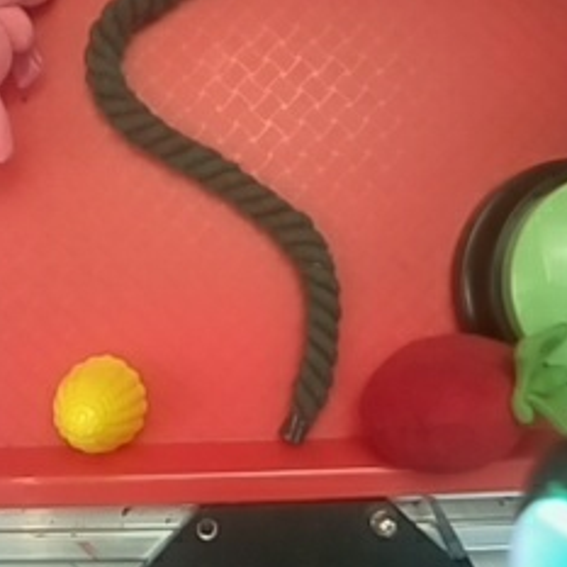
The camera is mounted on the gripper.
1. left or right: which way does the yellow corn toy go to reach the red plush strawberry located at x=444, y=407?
right
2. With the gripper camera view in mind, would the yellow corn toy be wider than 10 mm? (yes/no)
yes
